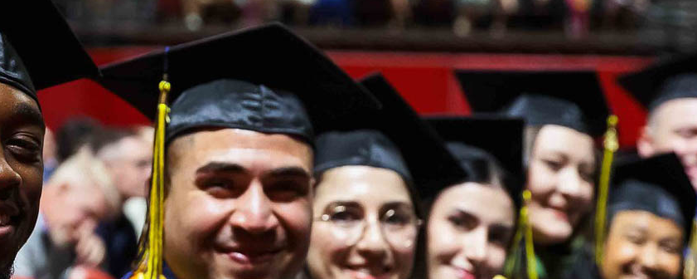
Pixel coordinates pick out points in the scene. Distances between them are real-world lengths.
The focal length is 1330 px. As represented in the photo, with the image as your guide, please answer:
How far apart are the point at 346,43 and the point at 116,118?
2.75 m

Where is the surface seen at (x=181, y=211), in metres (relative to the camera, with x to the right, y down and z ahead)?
(-0.29, 0.13, 2.32)

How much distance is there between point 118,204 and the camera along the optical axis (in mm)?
5794

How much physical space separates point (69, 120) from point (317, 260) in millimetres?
5439

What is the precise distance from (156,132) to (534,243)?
5.75ft

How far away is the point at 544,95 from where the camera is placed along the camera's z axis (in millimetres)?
4033

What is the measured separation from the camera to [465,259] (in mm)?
3071

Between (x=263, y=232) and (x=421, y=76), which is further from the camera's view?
(x=421, y=76)

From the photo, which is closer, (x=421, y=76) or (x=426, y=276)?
(x=426, y=276)

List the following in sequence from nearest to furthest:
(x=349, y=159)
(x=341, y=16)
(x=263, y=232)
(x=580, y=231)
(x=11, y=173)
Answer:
(x=11, y=173), (x=263, y=232), (x=349, y=159), (x=580, y=231), (x=341, y=16)

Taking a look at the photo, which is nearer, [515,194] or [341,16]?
[515,194]

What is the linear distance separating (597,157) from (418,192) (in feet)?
4.37

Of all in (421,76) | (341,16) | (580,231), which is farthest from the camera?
(341,16)

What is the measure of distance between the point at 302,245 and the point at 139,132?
4473mm

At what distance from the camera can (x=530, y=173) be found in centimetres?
381

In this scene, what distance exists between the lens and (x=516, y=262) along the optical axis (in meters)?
3.56

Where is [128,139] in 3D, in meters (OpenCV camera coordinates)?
(-1.06, 0.00, 6.35)

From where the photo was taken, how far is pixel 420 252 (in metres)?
3.09

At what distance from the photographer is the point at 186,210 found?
231 cm

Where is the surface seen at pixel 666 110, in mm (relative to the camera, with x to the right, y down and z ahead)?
(1064, -97, 4495)

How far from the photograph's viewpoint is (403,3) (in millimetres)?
14919

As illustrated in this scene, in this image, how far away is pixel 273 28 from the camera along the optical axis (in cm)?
236

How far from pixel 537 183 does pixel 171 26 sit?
11587 mm
